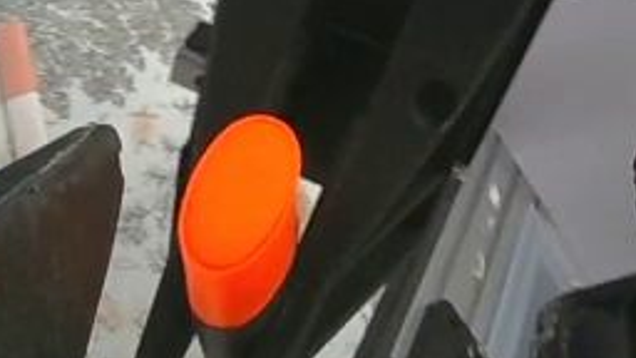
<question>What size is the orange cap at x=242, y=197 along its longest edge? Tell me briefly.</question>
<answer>Around 3.2 cm long.</answer>
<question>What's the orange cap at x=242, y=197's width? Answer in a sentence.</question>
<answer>I'd say 1.7 cm.</answer>
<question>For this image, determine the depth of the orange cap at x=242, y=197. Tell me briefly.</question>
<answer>Looks like 14.6 cm.</answer>
